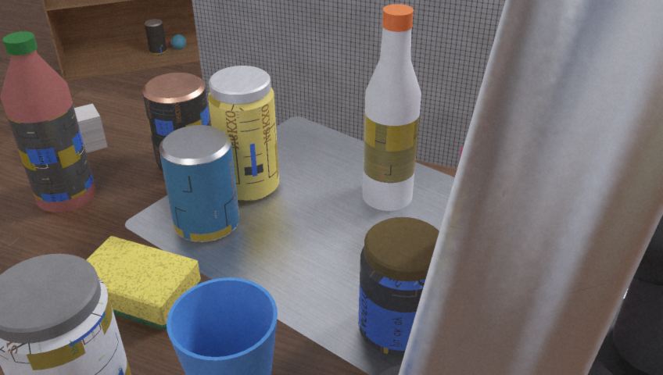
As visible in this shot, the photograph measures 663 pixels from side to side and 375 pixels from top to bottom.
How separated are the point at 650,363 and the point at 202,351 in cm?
36.7

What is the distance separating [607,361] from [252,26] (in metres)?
0.901

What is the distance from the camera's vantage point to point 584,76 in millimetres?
204

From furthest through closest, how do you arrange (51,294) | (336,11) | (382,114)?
(336,11), (382,114), (51,294)

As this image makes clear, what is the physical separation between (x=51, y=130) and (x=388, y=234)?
0.392m

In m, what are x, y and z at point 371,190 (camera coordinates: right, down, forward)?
(0.046, 0.003, 0.757)

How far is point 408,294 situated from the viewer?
0.541 meters

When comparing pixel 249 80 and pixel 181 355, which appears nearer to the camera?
pixel 181 355

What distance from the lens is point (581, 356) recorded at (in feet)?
0.848

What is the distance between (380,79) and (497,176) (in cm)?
46.0

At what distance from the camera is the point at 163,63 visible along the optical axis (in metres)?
2.440

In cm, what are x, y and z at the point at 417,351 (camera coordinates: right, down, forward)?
(3.8, 7.3, 29.1)

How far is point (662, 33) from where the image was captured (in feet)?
0.631

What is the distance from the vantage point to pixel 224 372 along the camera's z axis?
1.574 feet

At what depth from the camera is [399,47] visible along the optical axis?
2.164ft

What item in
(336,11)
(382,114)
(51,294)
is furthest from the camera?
(336,11)

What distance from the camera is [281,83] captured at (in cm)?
127.8

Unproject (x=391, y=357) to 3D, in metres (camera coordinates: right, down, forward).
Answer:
(0.054, 0.154, 0.593)

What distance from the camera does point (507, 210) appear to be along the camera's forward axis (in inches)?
9.23

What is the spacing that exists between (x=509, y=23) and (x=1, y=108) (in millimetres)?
2289

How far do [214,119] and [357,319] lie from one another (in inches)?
10.62

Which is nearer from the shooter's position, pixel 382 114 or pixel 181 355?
pixel 181 355
